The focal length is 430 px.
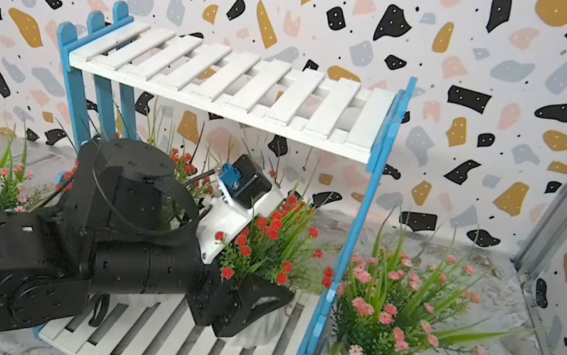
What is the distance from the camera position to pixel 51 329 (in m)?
0.428

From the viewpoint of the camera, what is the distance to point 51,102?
70.6cm

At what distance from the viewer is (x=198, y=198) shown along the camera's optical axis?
416mm

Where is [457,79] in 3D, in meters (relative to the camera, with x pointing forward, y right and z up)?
(0.615, 0.217, 0.113)

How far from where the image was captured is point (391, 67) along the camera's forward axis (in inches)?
24.26

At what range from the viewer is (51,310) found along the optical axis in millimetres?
288

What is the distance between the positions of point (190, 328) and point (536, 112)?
50.9 centimetres

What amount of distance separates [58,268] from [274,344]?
26.7 centimetres

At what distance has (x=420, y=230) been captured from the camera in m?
0.731

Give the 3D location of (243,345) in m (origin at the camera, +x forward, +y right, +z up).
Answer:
(0.456, -0.046, -0.173)

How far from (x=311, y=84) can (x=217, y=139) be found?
0.347 metres

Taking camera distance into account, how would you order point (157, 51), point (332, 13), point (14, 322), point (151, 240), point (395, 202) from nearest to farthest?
point (14, 322) → point (151, 240) → point (157, 51) → point (332, 13) → point (395, 202)

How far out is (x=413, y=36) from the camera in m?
0.596

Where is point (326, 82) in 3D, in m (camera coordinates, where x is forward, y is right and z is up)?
(0.400, 0.034, 0.075)

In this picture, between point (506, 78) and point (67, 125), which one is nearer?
point (506, 78)

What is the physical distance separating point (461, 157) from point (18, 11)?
690 mm

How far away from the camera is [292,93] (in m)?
0.364

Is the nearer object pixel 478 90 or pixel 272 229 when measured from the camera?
pixel 272 229

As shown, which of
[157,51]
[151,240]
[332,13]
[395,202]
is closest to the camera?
[151,240]

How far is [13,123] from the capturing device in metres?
0.734

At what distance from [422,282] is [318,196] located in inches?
13.55

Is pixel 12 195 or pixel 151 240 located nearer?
pixel 151 240

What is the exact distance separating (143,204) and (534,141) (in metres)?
0.549
